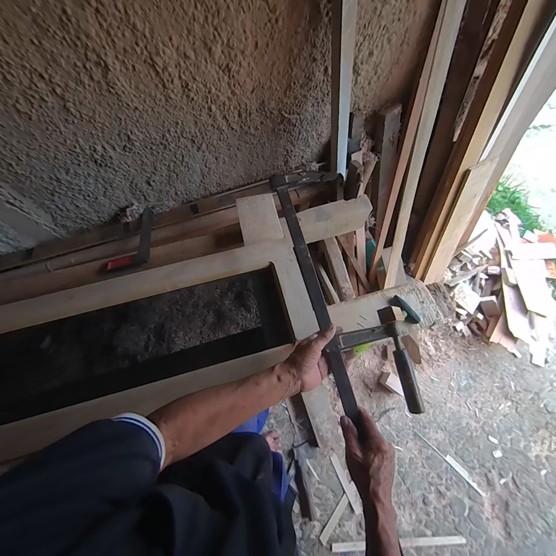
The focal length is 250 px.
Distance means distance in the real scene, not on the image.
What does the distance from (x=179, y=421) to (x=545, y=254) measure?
2.16 metres

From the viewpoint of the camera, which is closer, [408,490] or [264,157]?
[264,157]

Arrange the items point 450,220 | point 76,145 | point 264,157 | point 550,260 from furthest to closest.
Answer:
point 550,260 → point 450,220 → point 264,157 → point 76,145

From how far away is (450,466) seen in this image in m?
1.12

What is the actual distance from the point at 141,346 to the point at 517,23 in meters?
1.66

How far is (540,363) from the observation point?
124.9 cm

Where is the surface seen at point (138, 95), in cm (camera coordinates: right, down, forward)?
(-35.0, -45.7, 61.5)

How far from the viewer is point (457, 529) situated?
3.423ft

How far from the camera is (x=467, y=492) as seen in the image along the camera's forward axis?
1.08 metres

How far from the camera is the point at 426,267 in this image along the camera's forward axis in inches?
48.31

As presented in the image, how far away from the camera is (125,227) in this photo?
865mm

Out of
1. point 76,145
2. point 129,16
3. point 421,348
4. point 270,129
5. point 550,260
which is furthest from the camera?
point 550,260

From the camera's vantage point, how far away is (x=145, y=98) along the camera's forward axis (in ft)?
2.05

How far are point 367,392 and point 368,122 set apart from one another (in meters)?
1.20

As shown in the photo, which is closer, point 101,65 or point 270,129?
point 101,65

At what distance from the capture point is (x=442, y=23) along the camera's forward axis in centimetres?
51.3

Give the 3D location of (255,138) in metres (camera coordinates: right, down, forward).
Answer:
(-0.077, -0.473, 0.830)

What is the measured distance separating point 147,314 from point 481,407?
1.67 meters

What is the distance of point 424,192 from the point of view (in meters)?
1.10

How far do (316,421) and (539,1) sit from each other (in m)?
1.52

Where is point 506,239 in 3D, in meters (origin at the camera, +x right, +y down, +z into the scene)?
(1.420, -0.238, 1.522)

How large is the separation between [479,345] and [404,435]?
619 millimetres

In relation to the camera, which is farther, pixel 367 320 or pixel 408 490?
pixel 408 490
